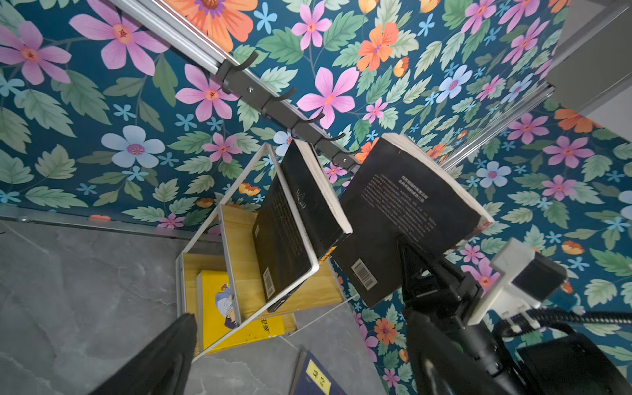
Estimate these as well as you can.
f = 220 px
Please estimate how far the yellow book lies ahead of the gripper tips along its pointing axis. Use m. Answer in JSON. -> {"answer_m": 0.247}
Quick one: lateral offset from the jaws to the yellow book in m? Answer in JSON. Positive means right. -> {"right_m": -0.174}
